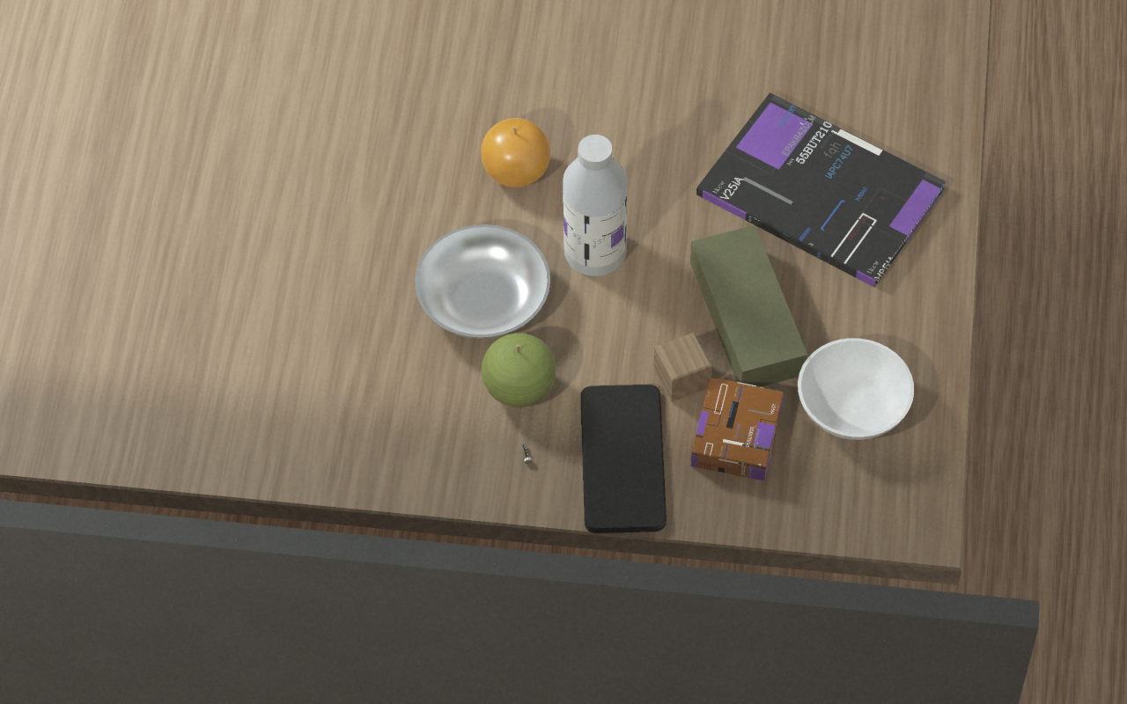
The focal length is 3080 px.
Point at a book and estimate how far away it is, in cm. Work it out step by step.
Pixel: (821, 189)
Edges: (731, 141), (911, 235)
Size in pixels = sqrt((911 - 731)^2 + (235 - 141)^2) = 203 px
True size: about 19.4 cm
Distance = focal length * true size / size in pixels = 3080 * 19.4 / 203 = 294.3 cm
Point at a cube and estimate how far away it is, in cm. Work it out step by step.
Pixel: (682, 367)
Edges: (672, 341), (692, 393)
Size in pixels = sqrt((692 - 672)^2 + (393 - 341)^2) = 56 px
True size: about 5.1 cm
Distance = focal length * true size / size in pixels = 3080 * 5.1 / 56 = 280.5 cm
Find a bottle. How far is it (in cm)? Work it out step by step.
Pixel: (595, 209)
Edges: (563, 205), (626, 205)
Size in pixels = 626 - 563 = 63 px
True size: about 5.6 cm
Distance = focal length * true size / size in pixels = 3080 * 5.6 / 63 = 273.8 cm
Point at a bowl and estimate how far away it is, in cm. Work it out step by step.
Pixel: (482, 281)
Edges: (415, 281), (549, 281)
Size in pixels = 549 - 415 = 134 px
True size: about 12.3 cm
Distance = focal length * true size / size in pixels = 3080 * 12.3 / 134 = 282.7 cm
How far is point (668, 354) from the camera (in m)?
2.748
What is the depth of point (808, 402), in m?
2.747
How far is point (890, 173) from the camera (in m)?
2.884
